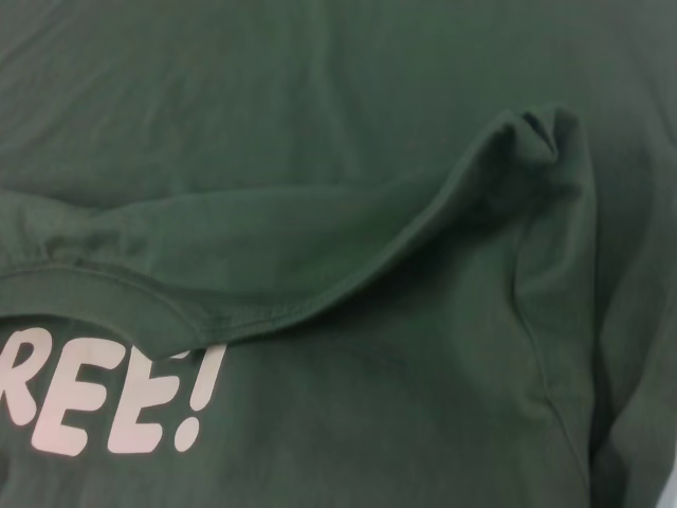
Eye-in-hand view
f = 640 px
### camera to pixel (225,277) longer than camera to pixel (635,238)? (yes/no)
yes

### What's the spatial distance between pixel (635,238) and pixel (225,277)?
16.5 cm

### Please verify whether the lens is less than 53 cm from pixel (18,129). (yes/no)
yes

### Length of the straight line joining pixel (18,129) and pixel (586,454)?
38.3 cm

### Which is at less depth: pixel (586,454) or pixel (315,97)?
pixel (586,454)

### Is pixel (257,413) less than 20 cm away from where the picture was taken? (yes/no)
no

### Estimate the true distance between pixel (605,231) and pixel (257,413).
14.9 cm

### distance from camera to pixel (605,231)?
24.3 cm

